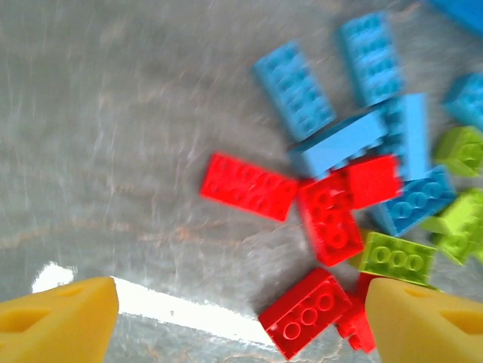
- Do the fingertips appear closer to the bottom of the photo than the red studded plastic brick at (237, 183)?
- Yes.
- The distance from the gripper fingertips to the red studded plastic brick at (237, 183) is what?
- About 4.5 inches from the red studded plastic brick at (237, 183).
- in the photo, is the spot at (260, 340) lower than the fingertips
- Yes.
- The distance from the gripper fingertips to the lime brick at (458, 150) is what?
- About 9.7 inches from the lime brick at (458, 150).
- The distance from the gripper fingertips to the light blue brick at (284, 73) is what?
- About 6.3 inches from the light blue brick at (284, 73).
